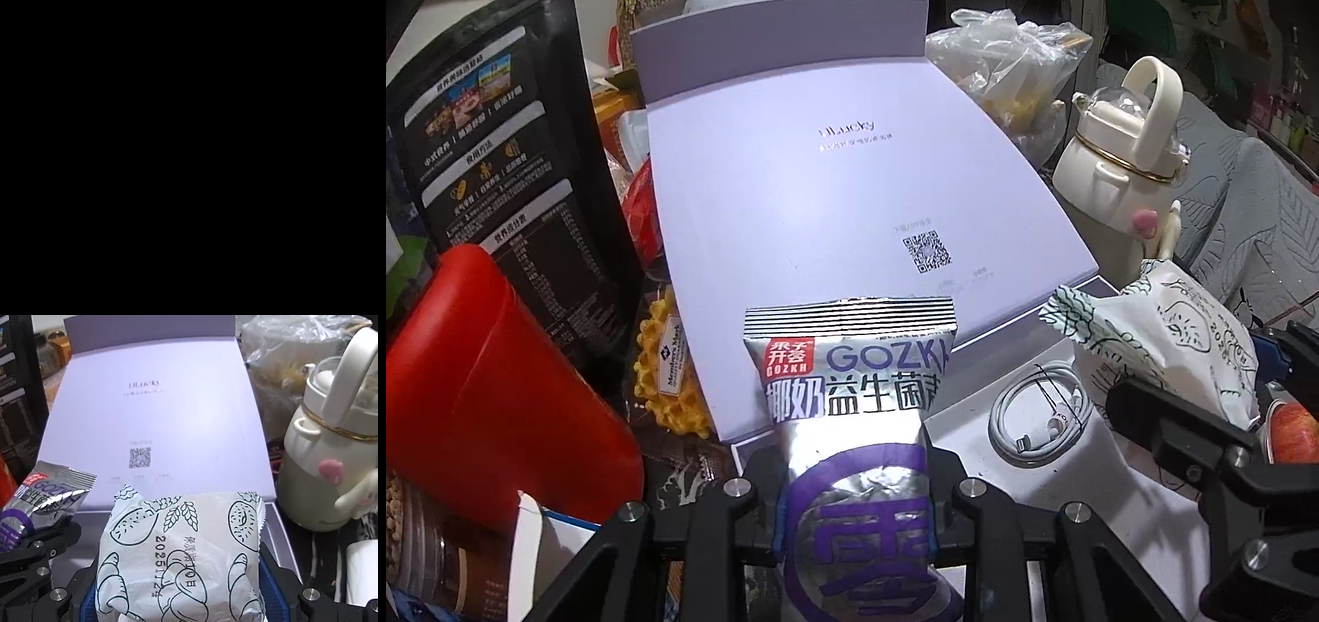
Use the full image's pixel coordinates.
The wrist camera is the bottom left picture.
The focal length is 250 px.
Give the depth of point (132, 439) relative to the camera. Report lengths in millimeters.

218 millimeters

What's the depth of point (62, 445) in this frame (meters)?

0.220 meters

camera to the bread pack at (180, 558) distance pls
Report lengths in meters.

0.087 meters

